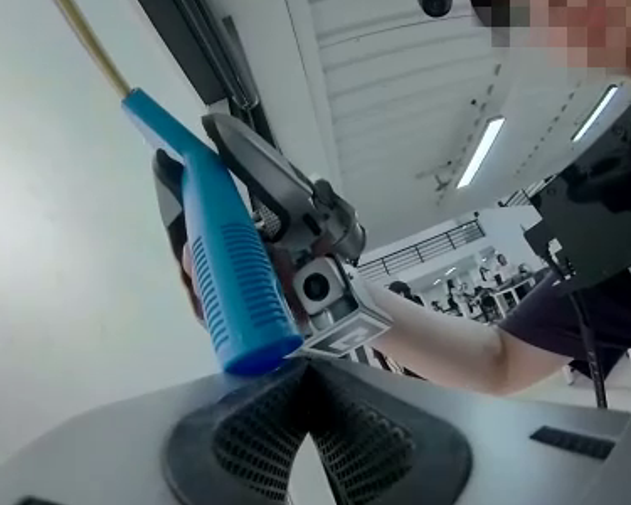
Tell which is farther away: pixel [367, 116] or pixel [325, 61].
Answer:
pixel [367, 116]
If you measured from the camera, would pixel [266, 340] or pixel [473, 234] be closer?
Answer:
pixel [266, 340]
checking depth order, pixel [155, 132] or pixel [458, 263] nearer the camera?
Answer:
pixel [155, 132]
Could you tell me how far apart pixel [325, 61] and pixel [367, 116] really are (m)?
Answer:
0.67 m
